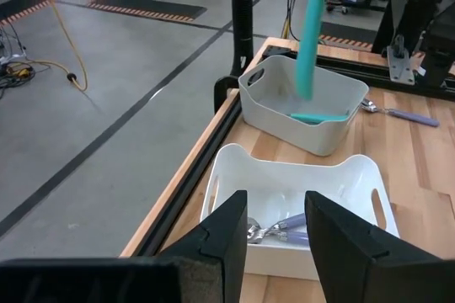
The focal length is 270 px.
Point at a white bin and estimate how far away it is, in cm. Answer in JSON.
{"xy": [270, 99], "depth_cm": 54.4}
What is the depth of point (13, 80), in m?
2.092
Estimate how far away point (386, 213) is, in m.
0.285
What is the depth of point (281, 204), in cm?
37.1
